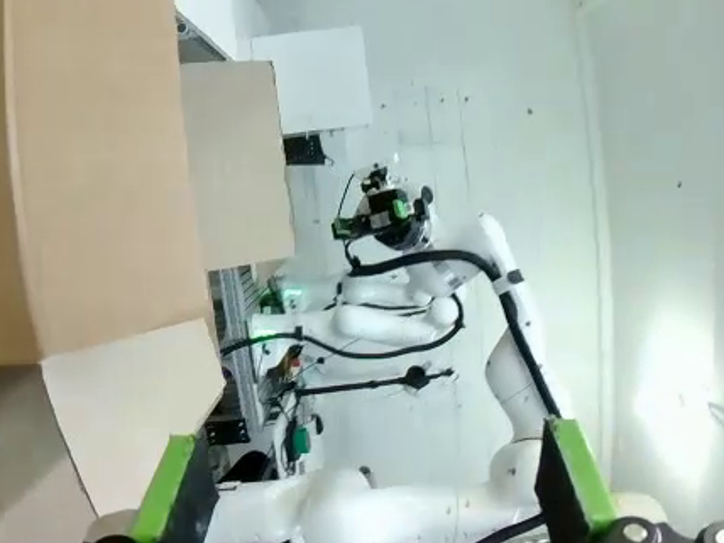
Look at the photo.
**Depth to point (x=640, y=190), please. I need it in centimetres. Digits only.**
254.9

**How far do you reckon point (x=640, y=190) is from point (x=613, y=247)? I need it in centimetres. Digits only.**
45.3

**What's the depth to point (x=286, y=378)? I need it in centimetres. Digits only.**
237.4

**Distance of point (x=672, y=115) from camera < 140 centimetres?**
No

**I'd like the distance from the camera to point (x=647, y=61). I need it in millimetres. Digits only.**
2270

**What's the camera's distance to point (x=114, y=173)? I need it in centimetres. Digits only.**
39.2

